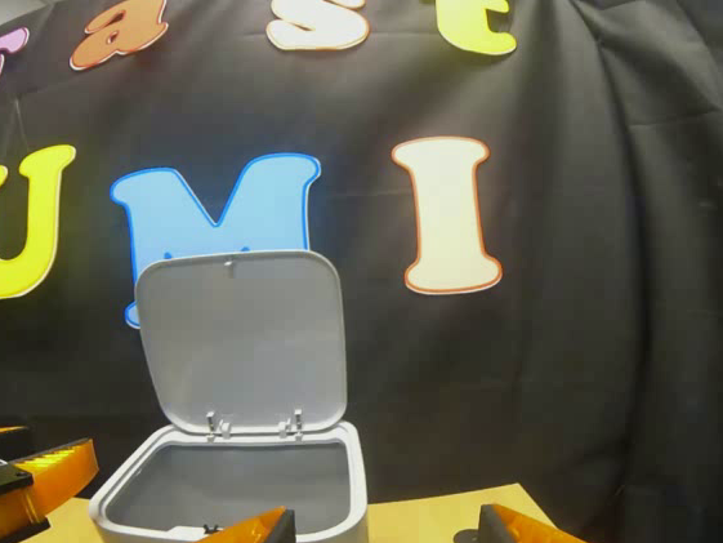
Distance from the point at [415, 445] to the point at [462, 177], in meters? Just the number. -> 0.535
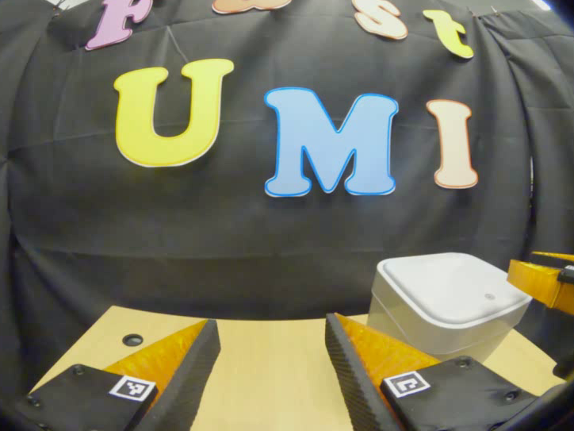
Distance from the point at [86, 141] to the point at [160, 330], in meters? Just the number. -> 0.648
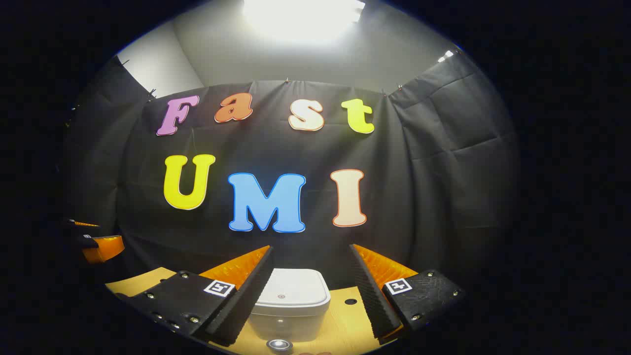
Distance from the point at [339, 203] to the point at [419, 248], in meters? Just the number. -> 0.551
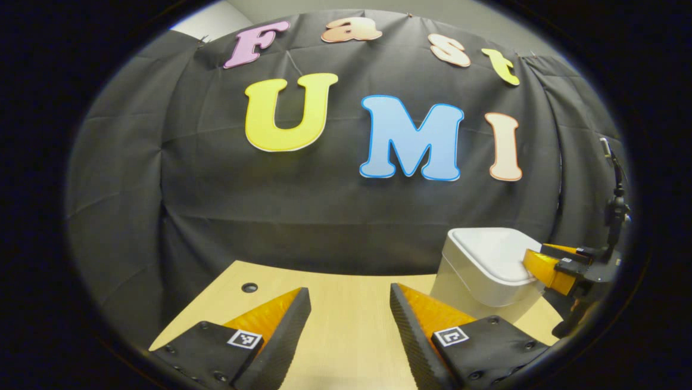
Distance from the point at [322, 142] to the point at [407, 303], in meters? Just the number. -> 0.590
